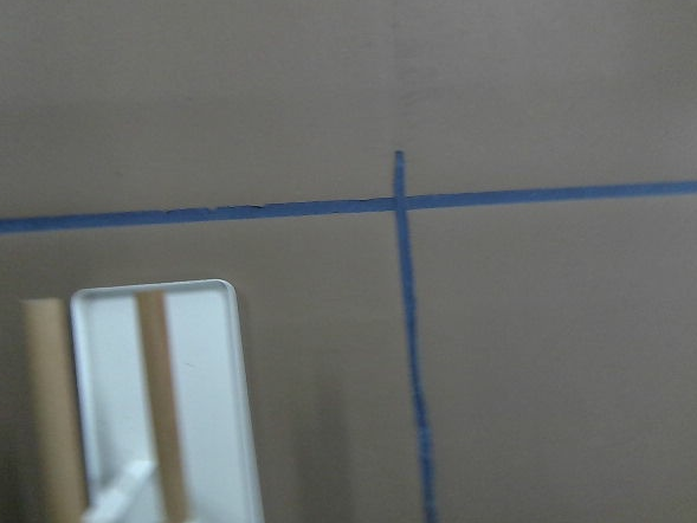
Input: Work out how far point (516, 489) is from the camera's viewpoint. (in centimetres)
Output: Around 39.9 cm.
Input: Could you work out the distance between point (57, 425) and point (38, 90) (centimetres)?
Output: About 24.8 cm apart.
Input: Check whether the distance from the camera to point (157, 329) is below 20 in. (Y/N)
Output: Y.
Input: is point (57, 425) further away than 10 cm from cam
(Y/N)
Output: Y.
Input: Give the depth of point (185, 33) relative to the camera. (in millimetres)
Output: It's about 387 mm away.
